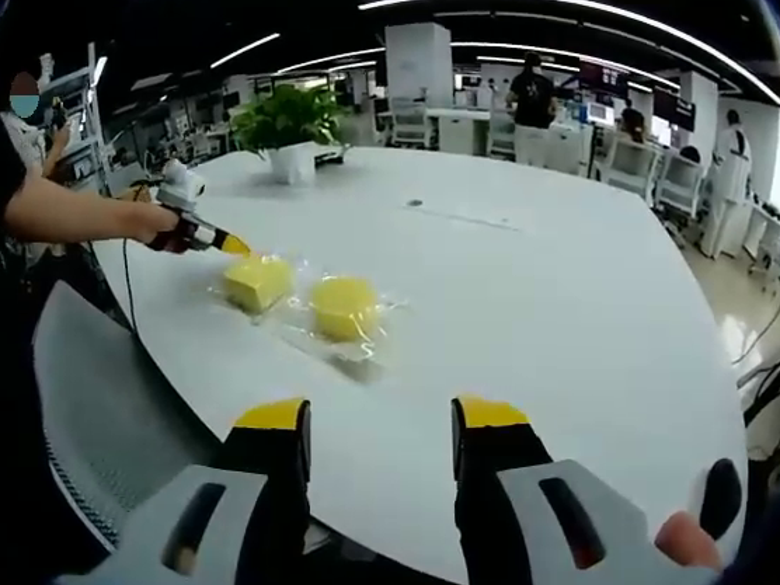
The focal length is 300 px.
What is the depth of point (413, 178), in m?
0.832
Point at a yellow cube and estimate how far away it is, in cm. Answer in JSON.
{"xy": [257, 282], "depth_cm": 37.7}
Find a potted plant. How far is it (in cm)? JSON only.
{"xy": [282, 125], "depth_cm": 73.3}
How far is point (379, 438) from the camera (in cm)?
23.4
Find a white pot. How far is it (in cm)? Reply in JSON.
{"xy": [295, 160], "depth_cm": 83.9}
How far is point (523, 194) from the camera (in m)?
0.709
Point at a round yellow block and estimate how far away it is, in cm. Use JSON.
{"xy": [344, 300], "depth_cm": 34.0}
